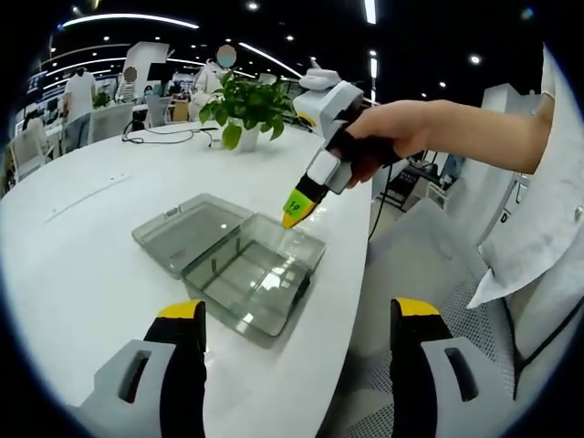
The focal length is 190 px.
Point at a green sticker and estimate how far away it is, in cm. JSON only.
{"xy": [298, 203], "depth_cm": 20.3}
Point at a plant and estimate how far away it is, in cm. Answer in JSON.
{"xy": [254, 102], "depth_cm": 54.3}
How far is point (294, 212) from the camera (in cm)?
20.8
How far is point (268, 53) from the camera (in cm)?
355.4
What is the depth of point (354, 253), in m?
0.347
